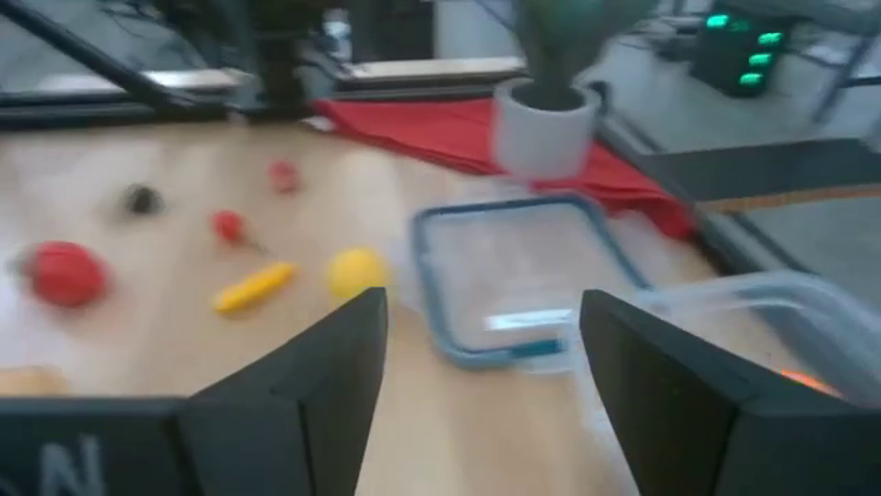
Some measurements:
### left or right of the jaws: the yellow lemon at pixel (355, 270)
Left

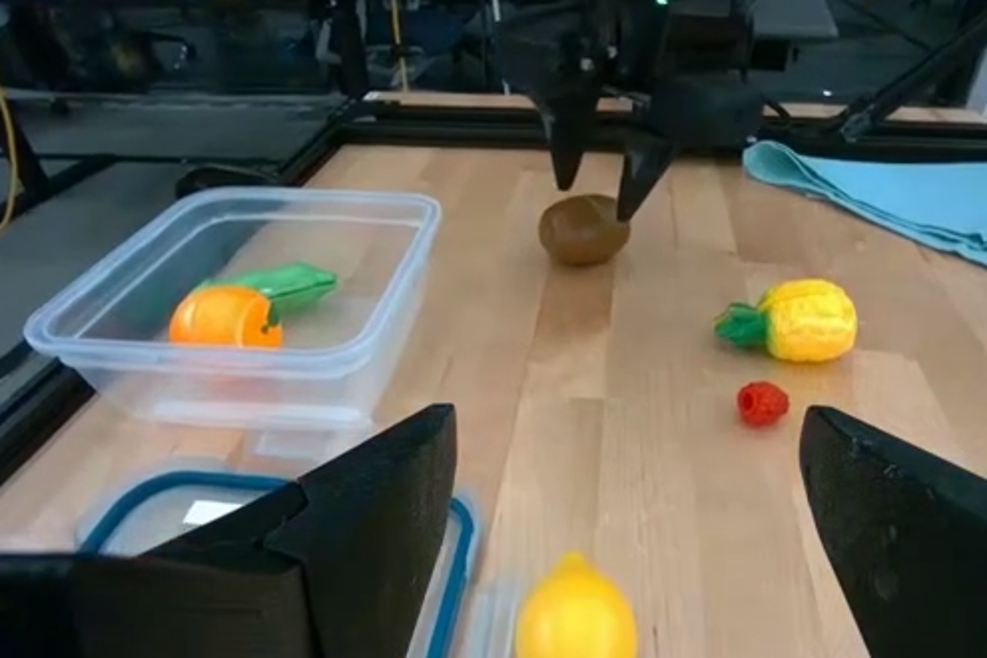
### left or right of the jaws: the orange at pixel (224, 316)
Left

